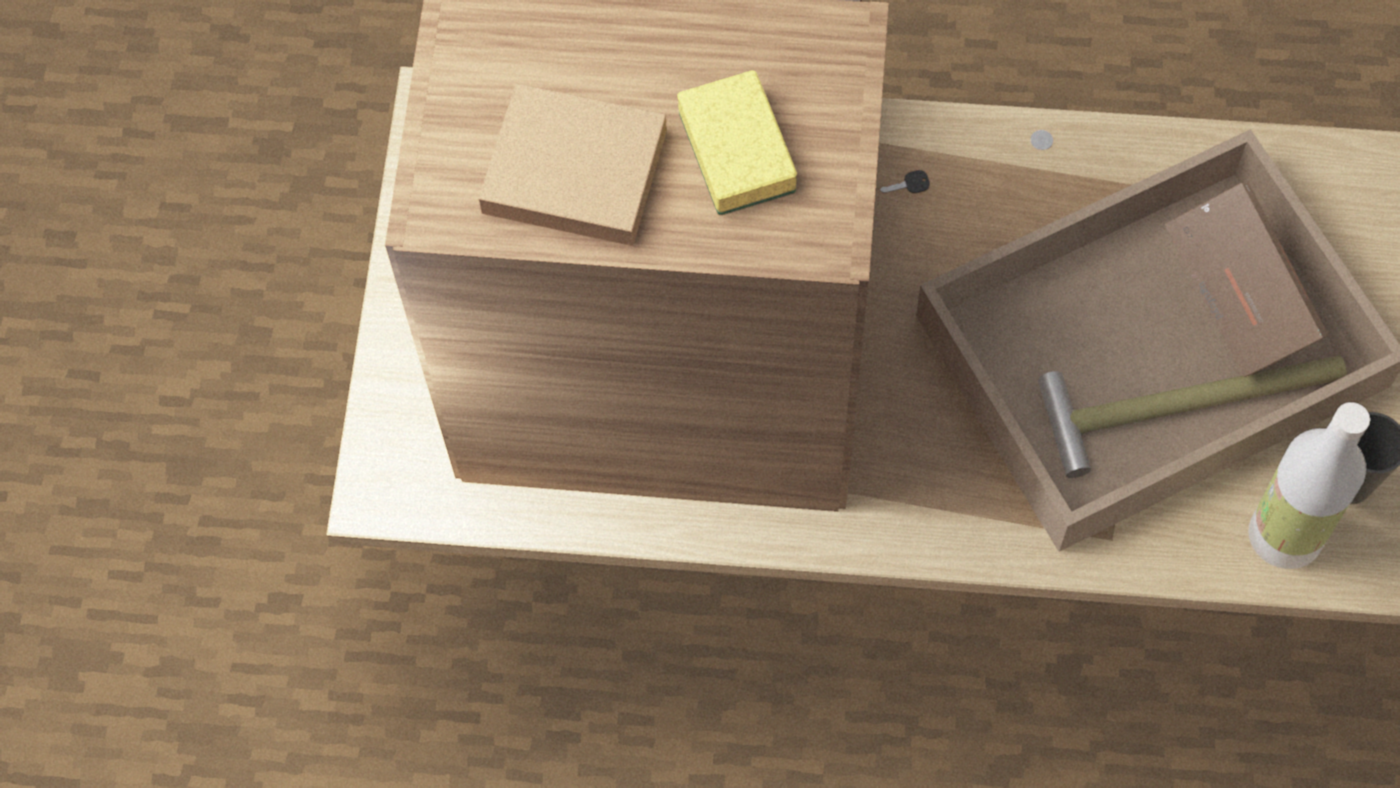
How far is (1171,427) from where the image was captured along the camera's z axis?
2535 mm

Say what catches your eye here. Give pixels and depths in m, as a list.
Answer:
- box (1246, 279): 2.491 m
- sponge (737, 143): 2.041 m

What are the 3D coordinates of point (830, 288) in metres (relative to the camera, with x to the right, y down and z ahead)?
(0.109, -0.088, 2.035)

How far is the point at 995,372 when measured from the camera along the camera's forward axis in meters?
2.564

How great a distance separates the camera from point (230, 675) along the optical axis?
309.1 cm

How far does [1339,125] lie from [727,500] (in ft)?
4.313

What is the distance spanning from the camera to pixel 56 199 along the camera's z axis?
3.371 meters

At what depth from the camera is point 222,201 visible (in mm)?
3365

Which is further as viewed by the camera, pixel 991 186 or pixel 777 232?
pixel 991 186

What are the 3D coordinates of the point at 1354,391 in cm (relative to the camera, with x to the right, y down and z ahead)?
(67.0, -0.3, 249.8)

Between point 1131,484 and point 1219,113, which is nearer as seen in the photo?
point 1131,484

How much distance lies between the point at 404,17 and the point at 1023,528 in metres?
1.409

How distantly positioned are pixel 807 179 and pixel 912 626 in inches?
45.44

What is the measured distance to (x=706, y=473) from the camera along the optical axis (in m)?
2.443

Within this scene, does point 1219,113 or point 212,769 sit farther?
point 1219,113

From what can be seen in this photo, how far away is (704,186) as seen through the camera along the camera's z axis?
2.063 m

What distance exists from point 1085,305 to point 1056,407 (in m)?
0.137

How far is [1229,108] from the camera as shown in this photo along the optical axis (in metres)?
3.393
